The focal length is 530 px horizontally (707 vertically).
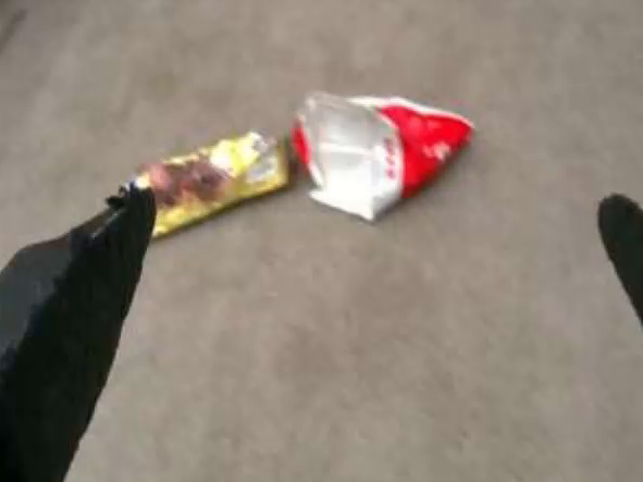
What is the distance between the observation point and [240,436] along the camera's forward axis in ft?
1.298

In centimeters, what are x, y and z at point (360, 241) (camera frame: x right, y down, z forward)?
(3.4, 0.0, 45.7)

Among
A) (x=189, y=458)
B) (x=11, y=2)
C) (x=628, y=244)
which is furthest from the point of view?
(x=11, y=2)

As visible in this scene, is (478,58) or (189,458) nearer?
(189,458)

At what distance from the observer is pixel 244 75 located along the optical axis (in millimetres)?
651

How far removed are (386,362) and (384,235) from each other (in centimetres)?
9.4

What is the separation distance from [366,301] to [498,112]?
190 millimetres

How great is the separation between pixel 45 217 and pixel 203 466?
35.9cm

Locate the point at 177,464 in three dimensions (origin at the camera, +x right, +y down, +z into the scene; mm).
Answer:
(-105, 123, 398)

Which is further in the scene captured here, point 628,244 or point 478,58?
point 478,58

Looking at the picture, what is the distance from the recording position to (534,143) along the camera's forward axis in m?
0.454

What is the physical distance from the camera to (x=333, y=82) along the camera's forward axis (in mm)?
587

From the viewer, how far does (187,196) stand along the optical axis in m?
0.543

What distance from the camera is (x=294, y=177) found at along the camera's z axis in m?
0.522

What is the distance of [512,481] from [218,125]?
1.399 feet

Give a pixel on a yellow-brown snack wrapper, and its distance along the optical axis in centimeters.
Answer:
(212, 178), 54.2 centimeters

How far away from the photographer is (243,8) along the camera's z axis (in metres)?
0.745

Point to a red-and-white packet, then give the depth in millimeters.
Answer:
(378,146), 450 millimeters

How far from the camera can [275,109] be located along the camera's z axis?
59.5 cm
